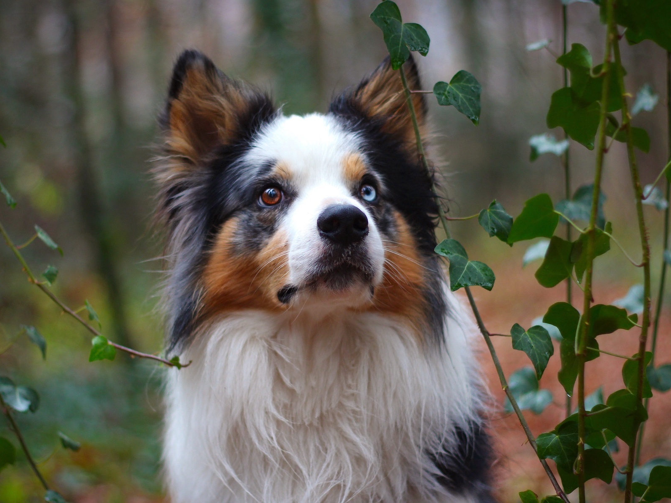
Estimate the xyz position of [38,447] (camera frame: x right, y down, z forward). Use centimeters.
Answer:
(-229, 151, 442)

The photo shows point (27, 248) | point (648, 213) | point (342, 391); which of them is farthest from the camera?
point (648, 213)

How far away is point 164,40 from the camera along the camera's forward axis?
614cm

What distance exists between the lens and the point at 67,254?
6212 millimetres

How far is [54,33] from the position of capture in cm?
547

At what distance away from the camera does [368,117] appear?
110 inches

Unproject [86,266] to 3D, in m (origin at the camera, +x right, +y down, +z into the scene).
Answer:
(-2.74, 0.17, 6.30)

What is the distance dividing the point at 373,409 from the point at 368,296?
0.51m

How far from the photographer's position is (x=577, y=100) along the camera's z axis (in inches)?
64.7

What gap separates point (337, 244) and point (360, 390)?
71 centimetres

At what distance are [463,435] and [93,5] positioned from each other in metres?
5.29

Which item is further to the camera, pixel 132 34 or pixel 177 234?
pixel 132 34

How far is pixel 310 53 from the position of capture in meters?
5.93

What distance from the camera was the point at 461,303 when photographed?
2.92 metres

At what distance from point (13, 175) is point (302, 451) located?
3934 millimetres

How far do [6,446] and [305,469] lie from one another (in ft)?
3.73

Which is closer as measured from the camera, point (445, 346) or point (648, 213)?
point (445, 346)

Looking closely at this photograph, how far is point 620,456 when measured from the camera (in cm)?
397

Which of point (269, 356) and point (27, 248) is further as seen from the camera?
point (27, 248)

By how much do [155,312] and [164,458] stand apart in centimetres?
74

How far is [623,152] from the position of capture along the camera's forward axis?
9.60 meters

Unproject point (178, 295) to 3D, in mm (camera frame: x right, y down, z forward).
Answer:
(-708, 197, 2579)

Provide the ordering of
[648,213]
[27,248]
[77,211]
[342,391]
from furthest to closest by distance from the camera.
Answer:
[648,213], [77,211], [27,248], [342,391]
